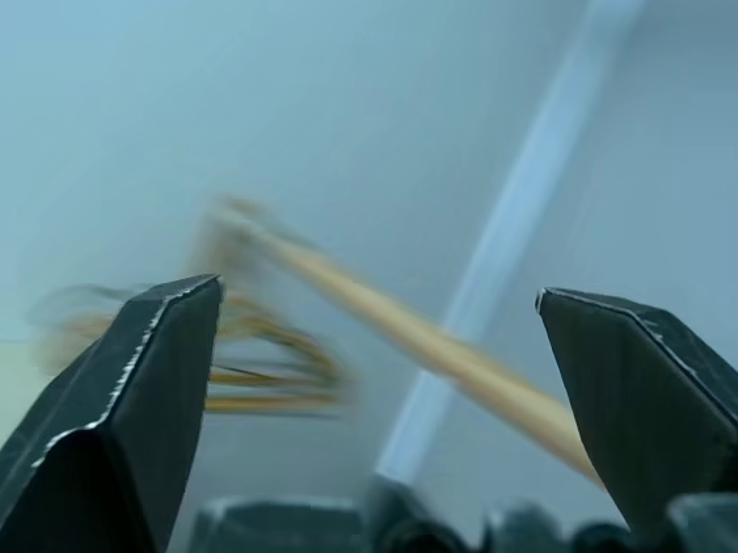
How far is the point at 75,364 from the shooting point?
0.212 feet

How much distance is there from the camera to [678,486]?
2.70 inches

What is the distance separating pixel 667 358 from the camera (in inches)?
2.78

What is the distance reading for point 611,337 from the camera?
82 millimetres

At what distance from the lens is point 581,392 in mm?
92

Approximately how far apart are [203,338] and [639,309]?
0.071 metres

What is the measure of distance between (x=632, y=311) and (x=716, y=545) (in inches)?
1.40

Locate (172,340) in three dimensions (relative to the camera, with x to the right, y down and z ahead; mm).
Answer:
(-28, 9, 72)

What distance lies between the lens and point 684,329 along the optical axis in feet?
0.251

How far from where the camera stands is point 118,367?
63 millimetres

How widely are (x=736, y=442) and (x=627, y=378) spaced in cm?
1.8

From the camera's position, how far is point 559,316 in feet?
0.327

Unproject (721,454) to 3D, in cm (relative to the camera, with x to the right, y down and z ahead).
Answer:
(4.1, 2.1, 6.3)

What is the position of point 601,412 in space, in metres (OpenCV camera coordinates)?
(0.037, 0.022, 0.085)

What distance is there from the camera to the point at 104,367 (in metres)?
0.063
